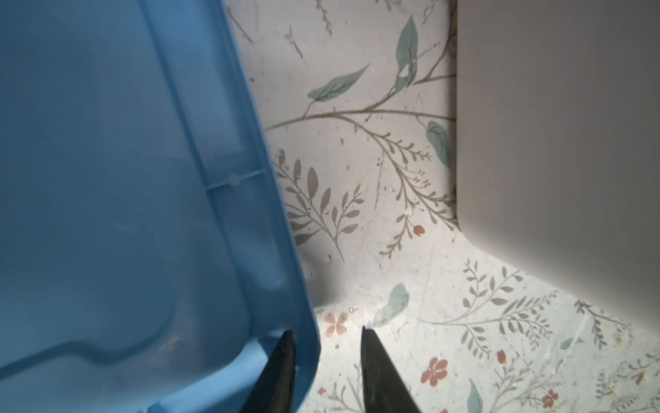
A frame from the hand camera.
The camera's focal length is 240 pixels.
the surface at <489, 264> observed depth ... 5.4 in
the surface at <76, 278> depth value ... 3.1 in
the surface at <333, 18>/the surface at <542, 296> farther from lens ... the surface at <542, 296>
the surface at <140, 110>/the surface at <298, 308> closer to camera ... the surface at <140, 110>
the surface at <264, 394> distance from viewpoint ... 2.5 in
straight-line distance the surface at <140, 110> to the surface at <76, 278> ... 2.2 in
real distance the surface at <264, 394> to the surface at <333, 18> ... 4.8 in
